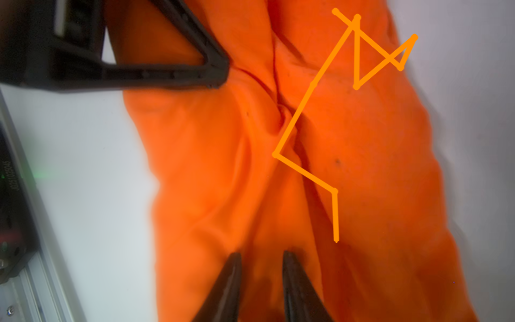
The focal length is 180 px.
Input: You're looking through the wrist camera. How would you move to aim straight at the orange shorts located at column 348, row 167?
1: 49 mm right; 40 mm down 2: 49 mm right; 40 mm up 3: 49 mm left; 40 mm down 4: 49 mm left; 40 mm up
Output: 2
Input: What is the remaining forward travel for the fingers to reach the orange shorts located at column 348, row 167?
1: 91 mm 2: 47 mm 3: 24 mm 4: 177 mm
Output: 3
